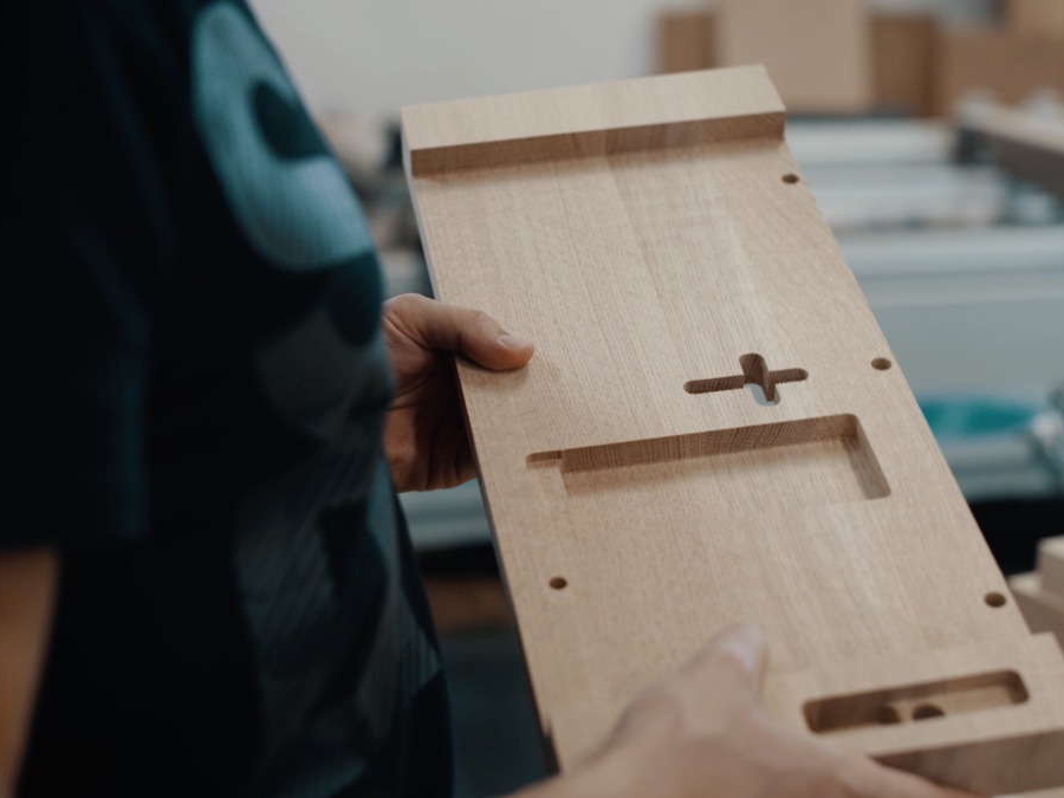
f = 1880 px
The wooden block seen at [693, 453] measures 20.2 centimeters across.
The bigger of the two, the raised wooden edge seen at [591, 119] or the cross-shaped cutout seen at [751, 380], is the raised wooden edge.
Measured end to end, the rectangular routed groove seen at [739, 452] is approximately 15.5 centimeters.
The raised wooden edge seen at [591, 119] has a depth from the camera of 97.0 centimeters.
